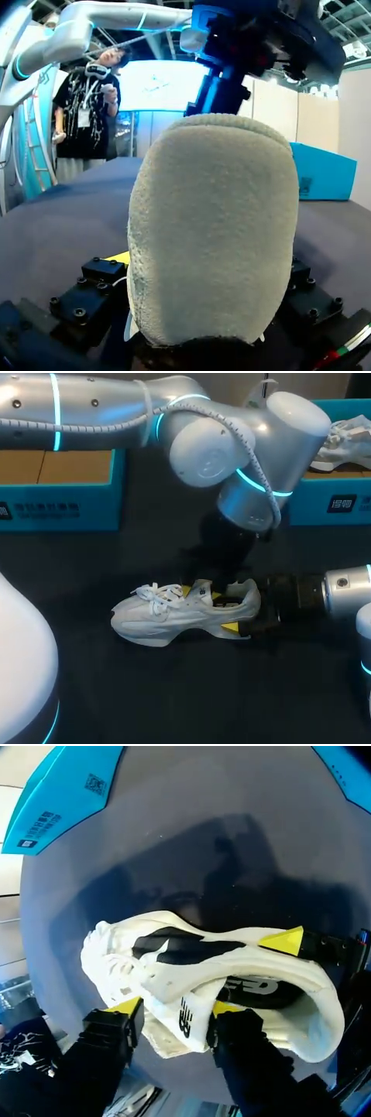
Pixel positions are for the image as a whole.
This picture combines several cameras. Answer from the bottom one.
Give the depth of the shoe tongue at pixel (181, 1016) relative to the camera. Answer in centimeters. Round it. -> That's 9 centimeters.
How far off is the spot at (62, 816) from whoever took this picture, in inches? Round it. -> Approximately 7 inches.
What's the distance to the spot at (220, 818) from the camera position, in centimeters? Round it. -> Looks like 16 centimeters.
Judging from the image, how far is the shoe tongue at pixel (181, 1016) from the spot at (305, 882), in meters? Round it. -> That's roughly 0.18 meters.
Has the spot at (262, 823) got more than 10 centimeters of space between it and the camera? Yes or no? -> Yes.
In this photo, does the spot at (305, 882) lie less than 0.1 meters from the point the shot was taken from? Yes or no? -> No.
